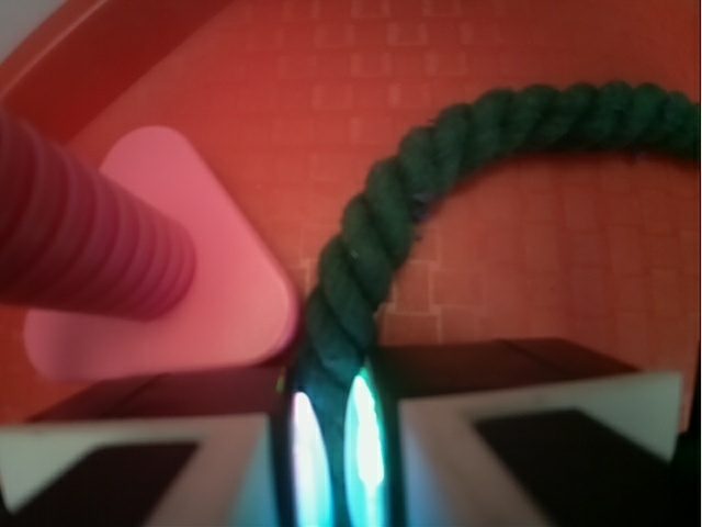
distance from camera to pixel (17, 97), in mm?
About 80mm.
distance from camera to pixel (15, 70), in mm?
About 78mm.
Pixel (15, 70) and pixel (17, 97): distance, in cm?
About 0.6cm.
